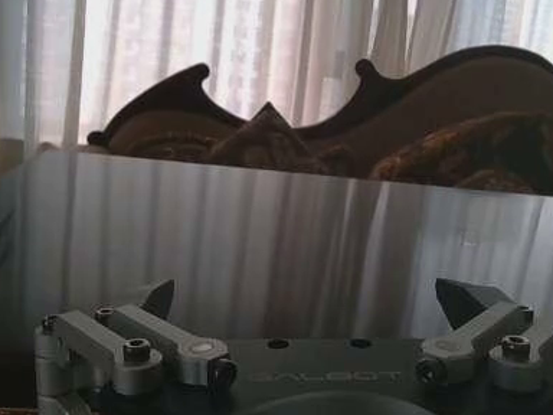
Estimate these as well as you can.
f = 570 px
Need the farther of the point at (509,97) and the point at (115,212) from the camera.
point at (509,97)

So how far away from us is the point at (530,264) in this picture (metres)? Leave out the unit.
0.44

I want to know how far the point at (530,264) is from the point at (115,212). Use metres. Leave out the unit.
0.32

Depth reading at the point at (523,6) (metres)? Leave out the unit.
2.50

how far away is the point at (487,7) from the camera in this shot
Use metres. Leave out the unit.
2.49

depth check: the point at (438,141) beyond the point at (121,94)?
nope

